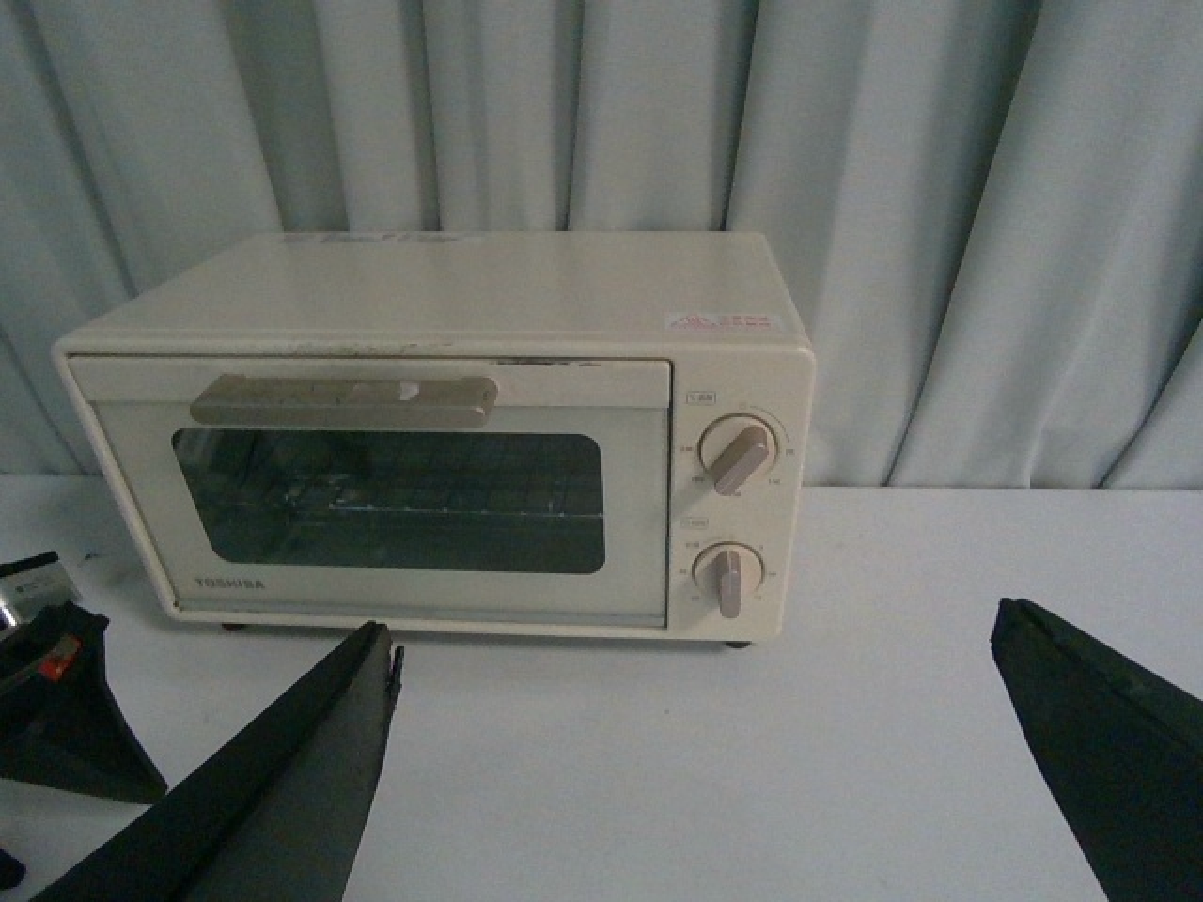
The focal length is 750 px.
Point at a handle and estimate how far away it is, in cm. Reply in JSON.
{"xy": [344, 399], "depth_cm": 32.9}
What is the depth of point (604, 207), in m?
0.490
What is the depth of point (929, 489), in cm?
60.2
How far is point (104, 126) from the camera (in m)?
0.461
